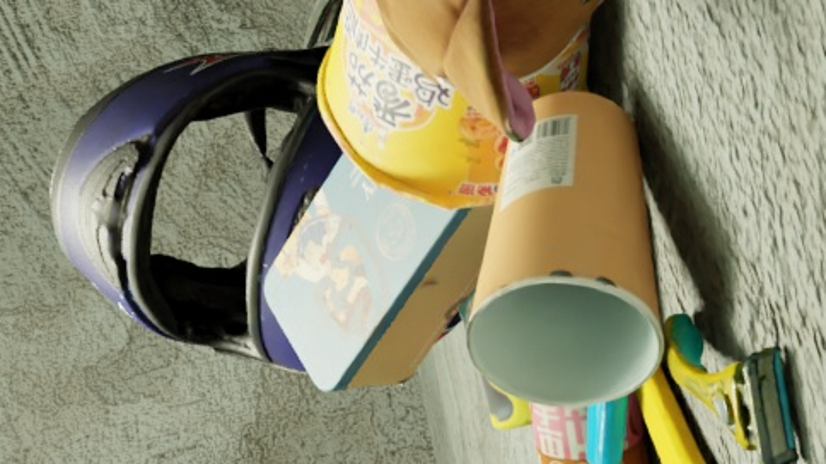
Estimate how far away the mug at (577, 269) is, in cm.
66.4
